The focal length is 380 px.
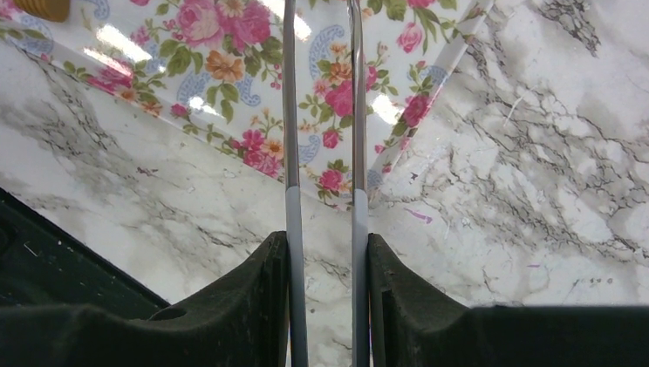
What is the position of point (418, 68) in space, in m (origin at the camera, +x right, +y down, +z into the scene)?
(0.068, -0.084, 0.274)

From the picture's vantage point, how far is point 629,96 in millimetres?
295

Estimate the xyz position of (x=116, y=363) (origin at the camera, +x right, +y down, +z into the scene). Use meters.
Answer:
(-0.023, 0.020, 0.042)

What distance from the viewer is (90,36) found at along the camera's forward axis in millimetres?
252

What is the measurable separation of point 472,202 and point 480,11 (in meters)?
0.14

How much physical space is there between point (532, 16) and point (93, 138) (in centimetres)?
32.8

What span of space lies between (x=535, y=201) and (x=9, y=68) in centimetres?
39.9

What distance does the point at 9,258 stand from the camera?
0.947 ft

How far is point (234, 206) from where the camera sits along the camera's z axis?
0.29 meters

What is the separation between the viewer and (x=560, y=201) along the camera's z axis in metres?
0.31

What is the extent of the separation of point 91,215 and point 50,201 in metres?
0.03

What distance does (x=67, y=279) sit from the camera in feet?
0.97

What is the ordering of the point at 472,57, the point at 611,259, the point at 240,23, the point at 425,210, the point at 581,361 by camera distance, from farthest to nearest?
the point at 611,259 → the point at 425,210 → the point at 472,57 → the point at 240,23 → the point at 581,361

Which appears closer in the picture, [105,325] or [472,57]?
[105,325]

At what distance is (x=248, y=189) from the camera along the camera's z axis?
290 mm

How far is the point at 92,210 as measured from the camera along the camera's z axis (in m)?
0.28

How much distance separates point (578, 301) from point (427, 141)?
0.22 meters

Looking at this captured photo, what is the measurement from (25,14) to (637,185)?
479 millimetres

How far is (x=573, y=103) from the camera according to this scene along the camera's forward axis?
0.29 metres

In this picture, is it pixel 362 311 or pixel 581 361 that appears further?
pixel 362 311

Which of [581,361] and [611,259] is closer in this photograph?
[581,361]

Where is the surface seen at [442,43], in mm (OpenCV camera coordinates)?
(85, -101, 270)

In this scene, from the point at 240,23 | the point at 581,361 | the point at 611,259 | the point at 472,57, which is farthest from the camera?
the point at 611,259
